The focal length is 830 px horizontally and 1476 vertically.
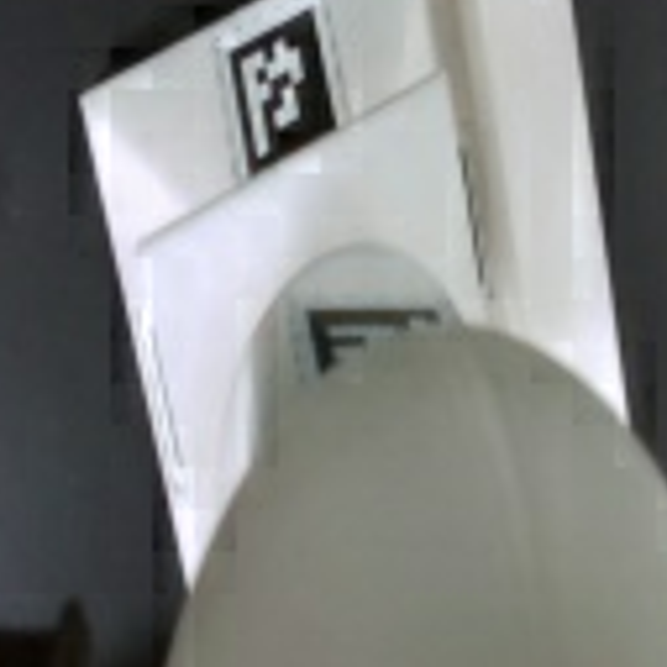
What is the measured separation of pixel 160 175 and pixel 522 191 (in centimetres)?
8.2

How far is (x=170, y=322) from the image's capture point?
0.147 metres

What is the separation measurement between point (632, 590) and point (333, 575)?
2.6 centimetres

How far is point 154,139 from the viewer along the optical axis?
19.3cm

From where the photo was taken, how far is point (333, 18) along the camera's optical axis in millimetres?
192

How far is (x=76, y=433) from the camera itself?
21.2 centimetres

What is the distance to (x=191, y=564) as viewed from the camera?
0.213 metres

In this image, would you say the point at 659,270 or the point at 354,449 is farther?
the point at 659,270

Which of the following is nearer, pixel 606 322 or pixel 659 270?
pixel 606 322

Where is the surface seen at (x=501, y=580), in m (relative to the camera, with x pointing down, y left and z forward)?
(0.012, -0.014, 0.070)

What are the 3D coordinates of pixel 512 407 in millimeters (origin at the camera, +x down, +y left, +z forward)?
(4, -17, 77)

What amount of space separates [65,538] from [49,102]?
6.1 centimetres

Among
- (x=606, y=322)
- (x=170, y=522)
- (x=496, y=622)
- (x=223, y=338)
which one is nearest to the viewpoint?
(x=496, y=622)

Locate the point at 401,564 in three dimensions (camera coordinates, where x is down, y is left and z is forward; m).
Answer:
(0.011, -0.006, 0.072)

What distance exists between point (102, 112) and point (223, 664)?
5.26 inches

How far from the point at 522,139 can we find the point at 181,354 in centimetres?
8.0

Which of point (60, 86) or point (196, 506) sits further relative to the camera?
point (60, 86)

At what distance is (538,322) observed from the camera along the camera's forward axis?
189 mm

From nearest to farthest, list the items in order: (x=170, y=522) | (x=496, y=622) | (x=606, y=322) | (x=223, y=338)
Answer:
1. (x=496, y=622)
2. (x=223, y=338)
3. (x=606, y=322)
4. (x=170, y=522)

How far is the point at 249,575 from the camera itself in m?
0.077

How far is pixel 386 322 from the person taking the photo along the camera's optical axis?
13.1 cm

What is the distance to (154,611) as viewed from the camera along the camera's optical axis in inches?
8.66
